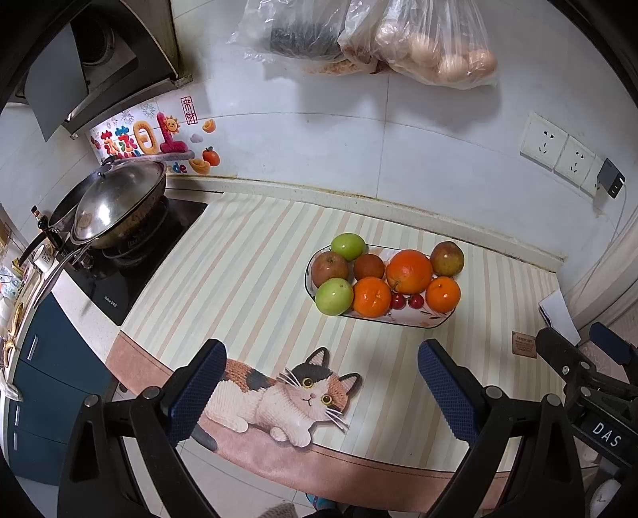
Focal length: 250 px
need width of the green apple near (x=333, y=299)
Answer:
0.056m
